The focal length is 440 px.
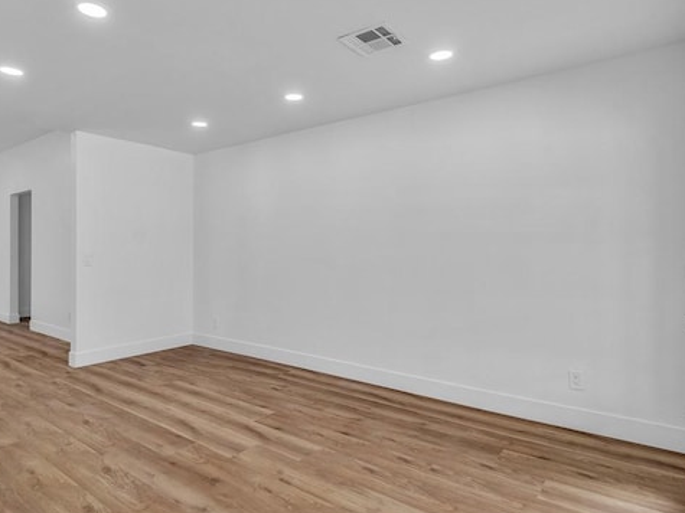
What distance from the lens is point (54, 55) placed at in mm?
2705

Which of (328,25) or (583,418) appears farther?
(583,418)

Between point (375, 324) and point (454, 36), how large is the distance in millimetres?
2401

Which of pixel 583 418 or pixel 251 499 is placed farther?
pixel 583 418

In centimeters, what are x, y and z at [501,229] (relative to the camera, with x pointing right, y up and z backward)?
(118, 20, -344)

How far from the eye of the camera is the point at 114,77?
309cm

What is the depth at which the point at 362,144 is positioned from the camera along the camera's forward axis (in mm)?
4147

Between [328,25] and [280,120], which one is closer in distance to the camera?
[328,25]

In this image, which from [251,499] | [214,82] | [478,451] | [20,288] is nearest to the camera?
[251,499]

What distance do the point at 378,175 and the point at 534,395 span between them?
218 cm

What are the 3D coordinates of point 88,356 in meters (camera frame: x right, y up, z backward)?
(-2.73, -1.07, -4.41)

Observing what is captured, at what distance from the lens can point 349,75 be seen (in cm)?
319

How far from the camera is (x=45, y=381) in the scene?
12.5 feet

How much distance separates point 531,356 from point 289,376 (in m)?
2.16

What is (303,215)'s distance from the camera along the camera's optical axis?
4558 mm

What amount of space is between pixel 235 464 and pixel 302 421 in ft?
2.48

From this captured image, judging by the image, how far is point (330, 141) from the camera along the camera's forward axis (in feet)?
14.3

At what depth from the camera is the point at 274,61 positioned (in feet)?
9.55

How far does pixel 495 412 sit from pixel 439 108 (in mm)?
2450

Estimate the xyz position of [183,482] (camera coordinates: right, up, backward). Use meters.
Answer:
(-0.85, -1.21, -2.24)

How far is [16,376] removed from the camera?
3.88 meters

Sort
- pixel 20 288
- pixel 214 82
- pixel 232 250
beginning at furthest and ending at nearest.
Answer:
pixel 20 288, pixel 232 250, pixel 214 82

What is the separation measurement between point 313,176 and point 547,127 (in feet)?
7.00
